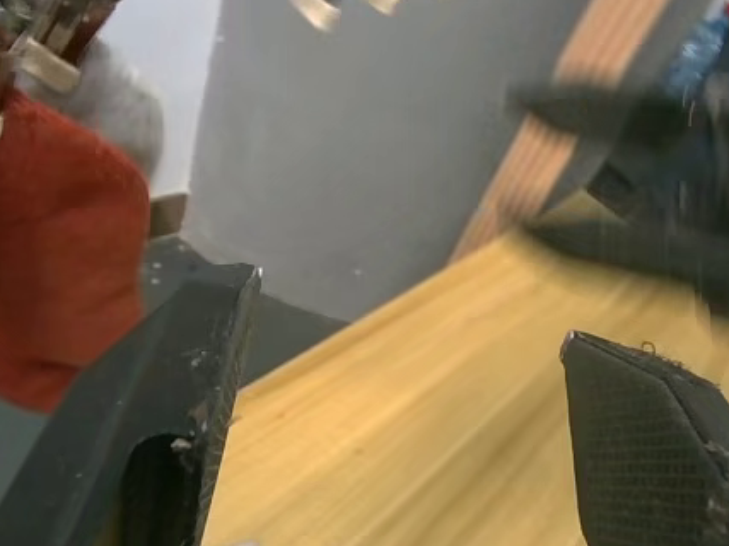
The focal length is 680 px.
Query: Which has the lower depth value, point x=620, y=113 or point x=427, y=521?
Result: point x=620, y=113
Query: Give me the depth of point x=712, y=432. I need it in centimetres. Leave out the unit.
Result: 7.0
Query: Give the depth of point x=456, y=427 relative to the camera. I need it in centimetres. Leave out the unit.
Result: 40.5
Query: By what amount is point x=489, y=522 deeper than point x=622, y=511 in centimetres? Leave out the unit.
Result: 27.6
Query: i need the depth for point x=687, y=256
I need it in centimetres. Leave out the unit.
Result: 18.7
